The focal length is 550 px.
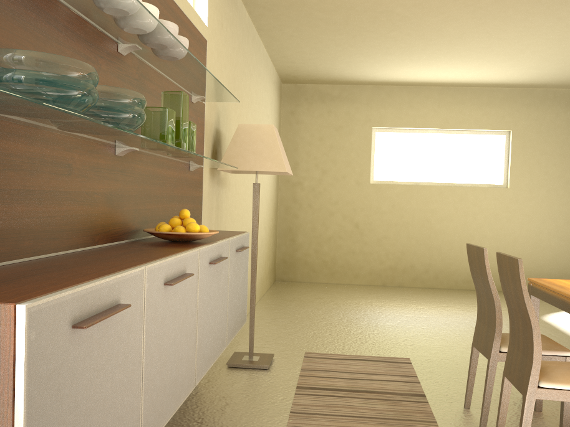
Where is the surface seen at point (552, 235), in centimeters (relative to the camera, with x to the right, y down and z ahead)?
(390, 32, 800)

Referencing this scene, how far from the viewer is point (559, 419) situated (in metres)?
3.22

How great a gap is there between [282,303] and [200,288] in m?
4.44

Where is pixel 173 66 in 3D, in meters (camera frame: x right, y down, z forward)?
(-0.51, -0.67, 2.54)

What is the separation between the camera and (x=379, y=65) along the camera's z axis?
7.01 m

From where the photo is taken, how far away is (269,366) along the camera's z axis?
4009 millimetres

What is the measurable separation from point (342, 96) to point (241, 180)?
3.60m

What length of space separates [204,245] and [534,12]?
411cm

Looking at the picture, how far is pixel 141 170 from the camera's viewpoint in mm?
2508

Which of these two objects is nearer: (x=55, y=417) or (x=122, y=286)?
(x=55, y=417)

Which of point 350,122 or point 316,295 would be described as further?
point 350,122

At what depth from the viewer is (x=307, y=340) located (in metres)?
4.91

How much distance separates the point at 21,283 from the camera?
122 centimetres

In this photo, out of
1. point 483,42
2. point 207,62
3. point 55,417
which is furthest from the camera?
point 483,42

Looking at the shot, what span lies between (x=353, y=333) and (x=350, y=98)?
4.20 meters

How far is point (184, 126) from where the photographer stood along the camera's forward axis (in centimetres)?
243

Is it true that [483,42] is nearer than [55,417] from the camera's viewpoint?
No

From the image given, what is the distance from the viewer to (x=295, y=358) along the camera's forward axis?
171 inches

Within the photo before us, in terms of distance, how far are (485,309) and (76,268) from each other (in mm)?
2470

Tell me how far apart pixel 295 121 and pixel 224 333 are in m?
5.92

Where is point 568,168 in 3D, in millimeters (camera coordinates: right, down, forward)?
(4113, -647, 7961)

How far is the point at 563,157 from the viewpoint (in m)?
7.97

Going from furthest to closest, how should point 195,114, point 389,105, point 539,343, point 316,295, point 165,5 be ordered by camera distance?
point 389,105
point 316,295
point 195,114
point 165,5
point 539,343
